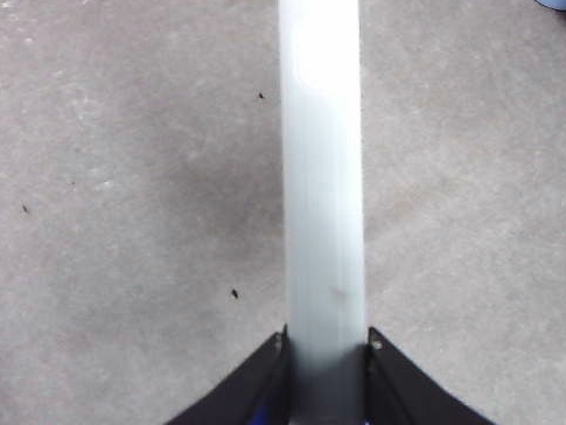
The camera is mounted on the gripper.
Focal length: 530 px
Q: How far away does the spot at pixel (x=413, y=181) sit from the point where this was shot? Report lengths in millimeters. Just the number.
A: 307
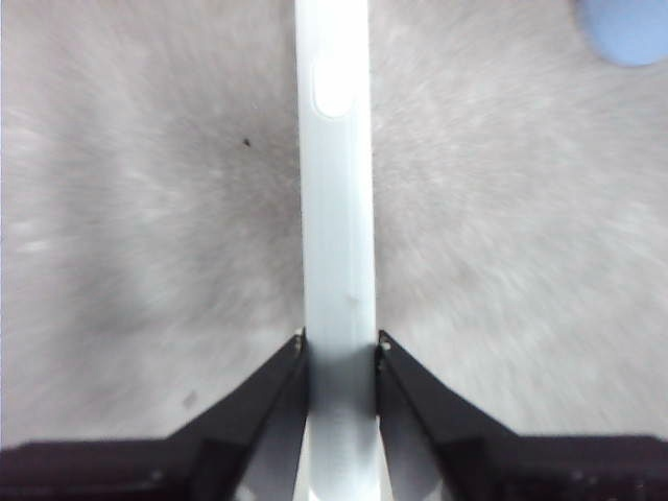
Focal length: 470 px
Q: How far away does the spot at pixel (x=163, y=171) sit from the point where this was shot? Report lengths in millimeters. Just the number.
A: 220
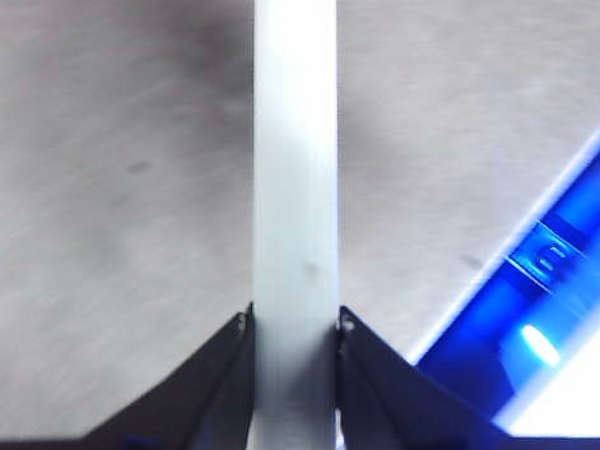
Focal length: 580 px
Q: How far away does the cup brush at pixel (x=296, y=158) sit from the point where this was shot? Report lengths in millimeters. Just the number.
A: 117
